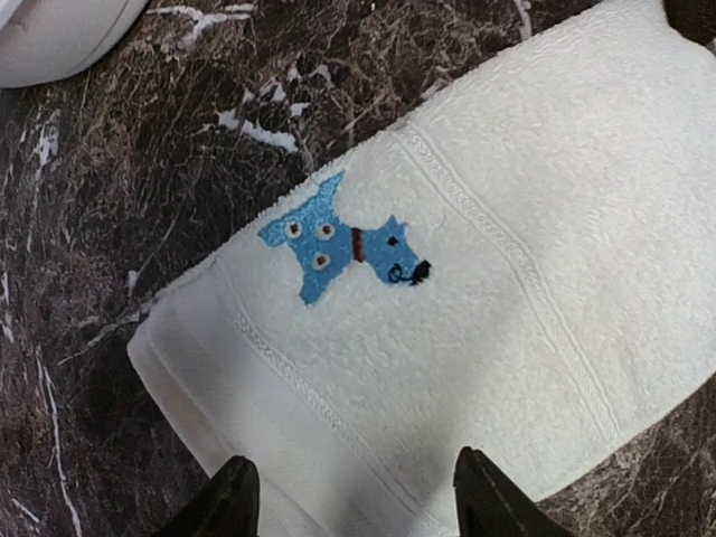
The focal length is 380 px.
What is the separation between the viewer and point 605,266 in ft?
0.342

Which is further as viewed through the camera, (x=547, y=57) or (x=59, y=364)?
(x=59, y=364)

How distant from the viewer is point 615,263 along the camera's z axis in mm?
104

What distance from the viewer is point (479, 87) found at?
0.113 m

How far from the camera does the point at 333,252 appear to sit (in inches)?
4.90

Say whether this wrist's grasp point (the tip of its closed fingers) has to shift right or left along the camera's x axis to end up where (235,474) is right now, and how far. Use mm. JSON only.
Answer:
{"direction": "left", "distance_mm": 28}

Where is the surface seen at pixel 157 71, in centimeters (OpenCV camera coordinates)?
(-9.0, -9.3, 14.8)

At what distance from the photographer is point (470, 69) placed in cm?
12.0

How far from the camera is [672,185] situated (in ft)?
0.327

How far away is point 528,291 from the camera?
0.110 metres

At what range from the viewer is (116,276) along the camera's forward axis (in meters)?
0.150

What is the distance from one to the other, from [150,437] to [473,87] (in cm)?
19.3

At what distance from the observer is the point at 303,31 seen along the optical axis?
133 mm

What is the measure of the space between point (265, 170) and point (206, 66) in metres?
0.060

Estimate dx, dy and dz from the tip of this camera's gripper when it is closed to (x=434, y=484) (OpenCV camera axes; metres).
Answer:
(0.027, 0.020, 0.023)

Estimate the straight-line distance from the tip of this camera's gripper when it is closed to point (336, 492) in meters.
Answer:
0.041

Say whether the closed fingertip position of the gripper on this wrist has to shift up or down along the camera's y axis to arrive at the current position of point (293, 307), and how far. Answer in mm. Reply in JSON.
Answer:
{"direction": "up", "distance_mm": 42}

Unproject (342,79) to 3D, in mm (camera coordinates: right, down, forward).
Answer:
(-2, -70, 130)

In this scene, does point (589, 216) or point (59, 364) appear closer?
point (589, 216)

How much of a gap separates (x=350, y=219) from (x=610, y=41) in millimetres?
121

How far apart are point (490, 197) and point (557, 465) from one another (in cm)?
9.5

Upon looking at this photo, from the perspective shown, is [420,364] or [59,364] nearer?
[420,364]

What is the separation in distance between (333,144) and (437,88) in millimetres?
42

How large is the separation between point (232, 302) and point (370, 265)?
5.1 cm

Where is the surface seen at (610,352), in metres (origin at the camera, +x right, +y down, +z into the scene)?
(0.086, 0.027, 0.104)
